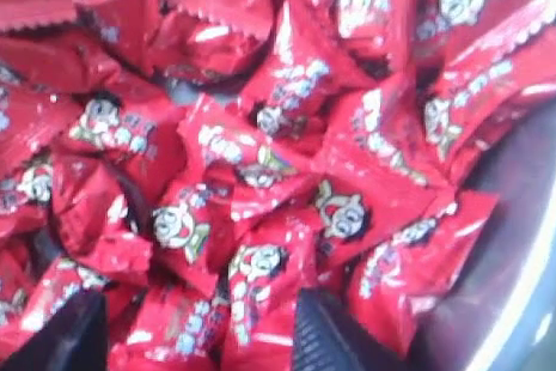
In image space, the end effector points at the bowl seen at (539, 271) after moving up.
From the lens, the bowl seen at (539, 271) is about one hundred twenty-two millimetres away.
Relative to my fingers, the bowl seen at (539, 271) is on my right.
